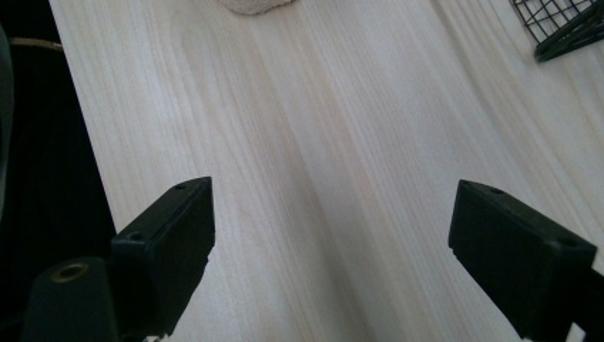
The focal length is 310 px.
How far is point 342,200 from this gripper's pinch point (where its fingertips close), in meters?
0.048

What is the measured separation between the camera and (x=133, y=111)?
0.559 ft

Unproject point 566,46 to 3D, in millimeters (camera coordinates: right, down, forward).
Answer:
(131, -62, 153)

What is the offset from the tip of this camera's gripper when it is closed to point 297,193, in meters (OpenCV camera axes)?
(-0.011, 0.005, 0.047)

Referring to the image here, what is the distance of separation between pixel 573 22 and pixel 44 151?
37.4 centimetres

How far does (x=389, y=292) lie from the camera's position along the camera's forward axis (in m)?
0.150

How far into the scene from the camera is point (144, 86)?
0.564ft

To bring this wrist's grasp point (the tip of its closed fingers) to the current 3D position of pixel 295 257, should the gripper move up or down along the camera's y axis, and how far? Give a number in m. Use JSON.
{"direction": "down", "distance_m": 0.037}

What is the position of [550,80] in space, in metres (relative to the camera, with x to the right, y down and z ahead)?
(0.129, -0.047, 0.159)

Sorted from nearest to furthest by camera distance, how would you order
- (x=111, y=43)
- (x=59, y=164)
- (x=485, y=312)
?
(x=485, y=312), (x=111, y=43), (x=59, y=164)

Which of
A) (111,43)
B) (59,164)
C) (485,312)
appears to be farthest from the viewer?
(59,164)

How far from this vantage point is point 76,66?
0.175m

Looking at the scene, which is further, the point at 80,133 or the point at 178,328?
the point at 80,133

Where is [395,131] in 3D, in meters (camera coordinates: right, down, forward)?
(0.049, -0.020, 0.161)

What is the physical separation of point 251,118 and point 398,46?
8.9 centimetres

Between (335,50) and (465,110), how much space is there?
0.075 meters

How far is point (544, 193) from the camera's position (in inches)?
5.99

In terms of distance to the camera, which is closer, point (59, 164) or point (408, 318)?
point (408, 318)

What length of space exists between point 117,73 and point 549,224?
0.664ft

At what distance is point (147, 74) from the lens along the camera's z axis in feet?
0.567

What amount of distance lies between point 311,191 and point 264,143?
3.6 centimetres

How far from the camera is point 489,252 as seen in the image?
0.080 meters

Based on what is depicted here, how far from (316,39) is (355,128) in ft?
0.180

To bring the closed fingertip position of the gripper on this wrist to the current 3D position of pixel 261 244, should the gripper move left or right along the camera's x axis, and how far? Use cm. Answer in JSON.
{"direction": "left", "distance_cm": 2.9}

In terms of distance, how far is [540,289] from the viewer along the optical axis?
0.065 meters

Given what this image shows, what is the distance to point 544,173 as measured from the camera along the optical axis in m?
0.153

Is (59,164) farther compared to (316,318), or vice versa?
(59,164)
